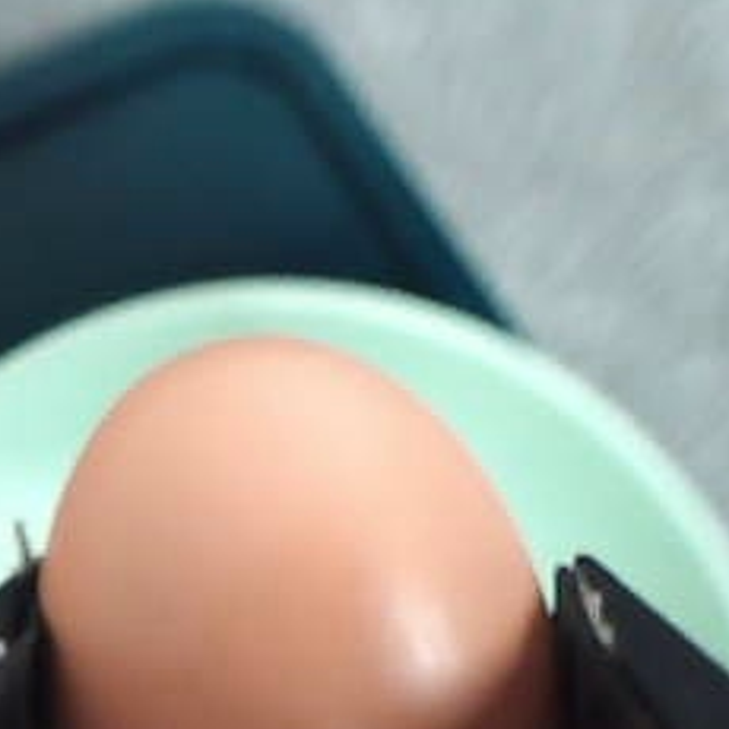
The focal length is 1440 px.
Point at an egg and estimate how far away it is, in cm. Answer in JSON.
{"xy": [312, 689], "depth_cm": 10.5}
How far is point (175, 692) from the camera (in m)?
0.11
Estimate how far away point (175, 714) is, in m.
0.11
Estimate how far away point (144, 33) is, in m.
0.28
